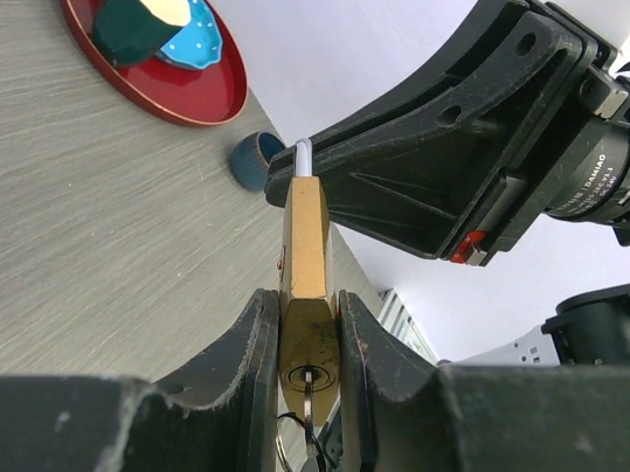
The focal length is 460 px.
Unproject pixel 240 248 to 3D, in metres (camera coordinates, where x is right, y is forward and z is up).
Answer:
(-0.105, 0.648, -0.017)

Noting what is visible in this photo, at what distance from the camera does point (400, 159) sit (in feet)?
0.59

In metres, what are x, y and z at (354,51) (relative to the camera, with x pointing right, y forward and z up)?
(0.068, 0.780, 0.312)

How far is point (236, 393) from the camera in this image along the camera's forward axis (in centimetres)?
6.9

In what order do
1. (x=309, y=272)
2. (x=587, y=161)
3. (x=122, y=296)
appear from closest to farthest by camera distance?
(x=309, y=272)
(x=587, y=161)
(x=122, y=296)

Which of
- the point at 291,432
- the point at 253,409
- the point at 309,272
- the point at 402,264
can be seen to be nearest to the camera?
the point at 253,409

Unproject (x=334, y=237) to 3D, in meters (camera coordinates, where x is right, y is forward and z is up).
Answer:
(0.037, 0.861, -0.003)

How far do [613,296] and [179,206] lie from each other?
497mm

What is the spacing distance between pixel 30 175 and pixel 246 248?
28.5cm

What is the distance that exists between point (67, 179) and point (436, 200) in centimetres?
43.0

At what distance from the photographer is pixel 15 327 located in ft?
1.28

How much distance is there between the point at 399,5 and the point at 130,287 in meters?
0.58

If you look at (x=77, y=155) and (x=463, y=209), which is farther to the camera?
(x=77, y=155)

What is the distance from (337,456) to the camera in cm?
62.7

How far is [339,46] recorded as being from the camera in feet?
2.58

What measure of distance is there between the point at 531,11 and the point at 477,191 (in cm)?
6.8

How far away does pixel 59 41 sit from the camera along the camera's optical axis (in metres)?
0.54

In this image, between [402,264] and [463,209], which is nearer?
[463,209]

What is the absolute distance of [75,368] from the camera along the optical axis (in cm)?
41.6

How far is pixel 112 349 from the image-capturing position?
45.0 cm

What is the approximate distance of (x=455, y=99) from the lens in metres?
0.16

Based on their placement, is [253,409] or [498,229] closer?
[253,409]

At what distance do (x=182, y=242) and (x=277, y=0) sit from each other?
48.3cm
